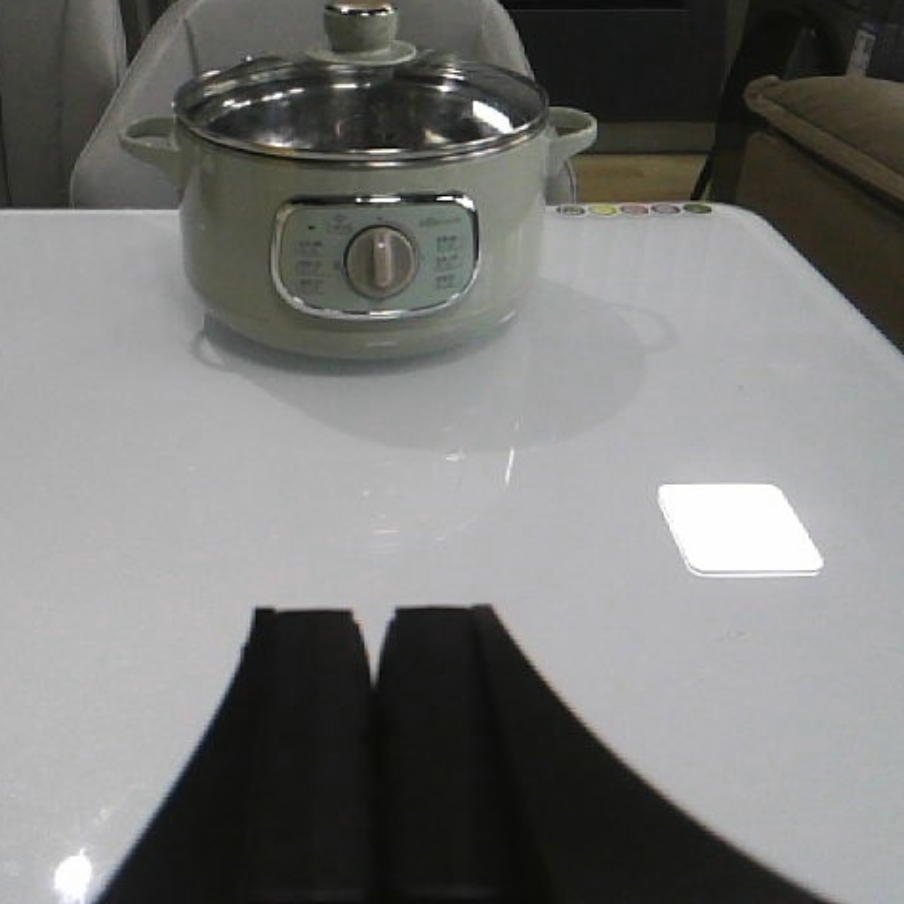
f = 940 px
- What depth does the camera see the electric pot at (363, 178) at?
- Around 51.3 cm.
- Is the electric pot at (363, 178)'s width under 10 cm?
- No.
